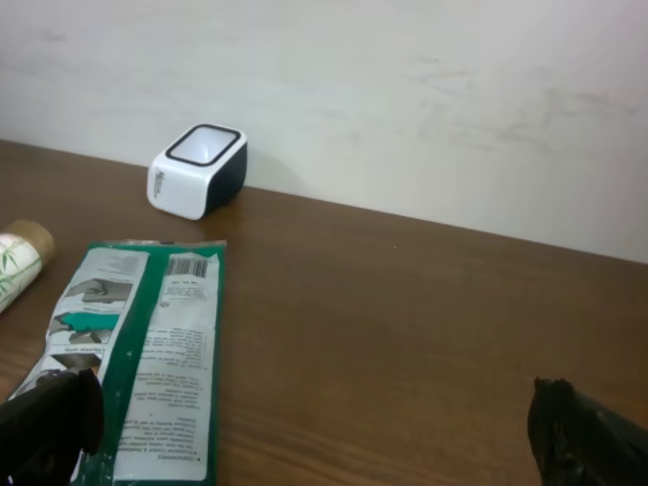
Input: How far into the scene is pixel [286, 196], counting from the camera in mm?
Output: 638mm.
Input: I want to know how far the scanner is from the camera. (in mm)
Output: It's 518mm away.
